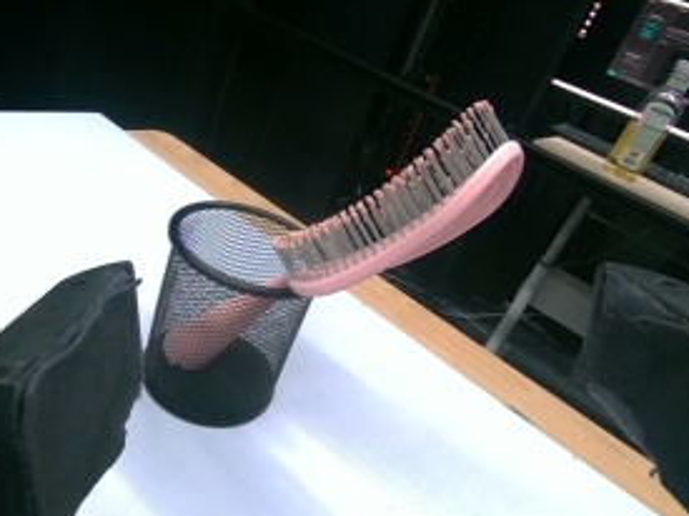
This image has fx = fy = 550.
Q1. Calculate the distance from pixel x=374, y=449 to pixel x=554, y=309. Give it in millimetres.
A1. 1497 millimetres.

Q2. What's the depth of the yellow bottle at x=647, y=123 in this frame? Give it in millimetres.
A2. 1127 millimetres.

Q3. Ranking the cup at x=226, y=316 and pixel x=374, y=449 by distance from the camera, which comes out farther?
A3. Pixel x=374, y=449.

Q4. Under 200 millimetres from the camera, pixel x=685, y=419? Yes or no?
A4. Yes.

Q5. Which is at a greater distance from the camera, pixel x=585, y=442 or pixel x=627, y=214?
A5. Pixel x=627, y=214.

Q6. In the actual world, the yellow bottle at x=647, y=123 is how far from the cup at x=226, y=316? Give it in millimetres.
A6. 1130 millimetres.

